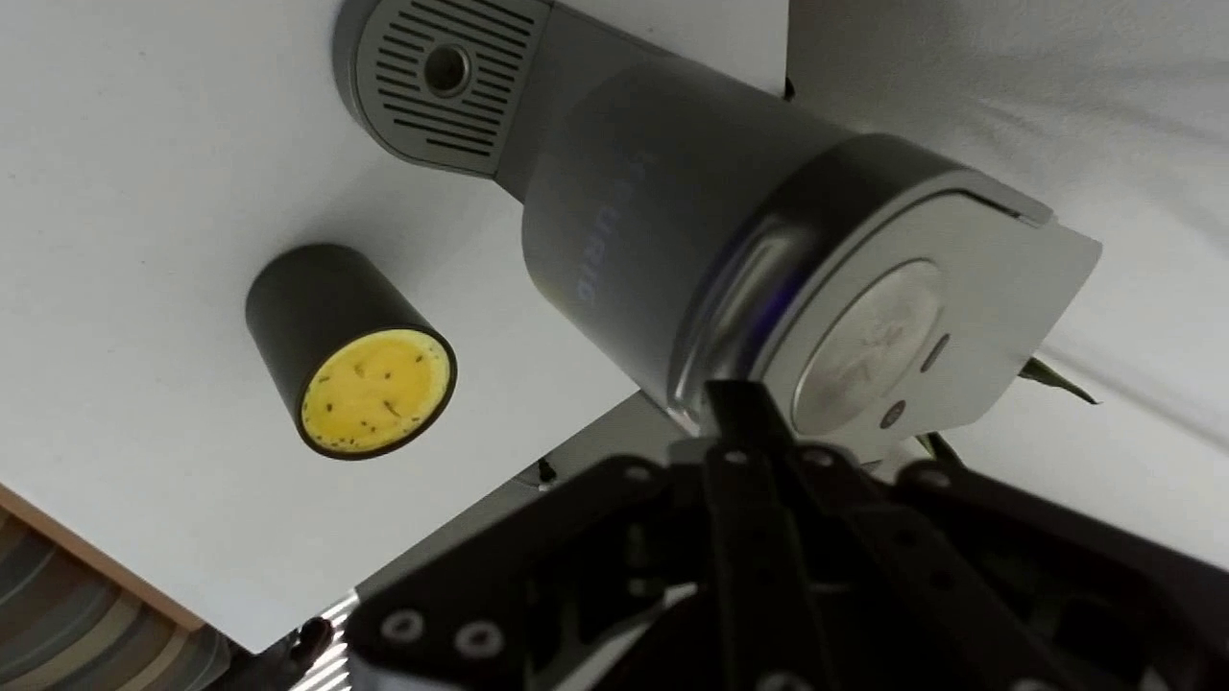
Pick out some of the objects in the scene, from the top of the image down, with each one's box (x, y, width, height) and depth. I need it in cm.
1. gray coffee maker: [334, 0, 766, 461]; 19.5 cm
2. black candle jar: [246, 245, 211, 216]; 38.0 cm

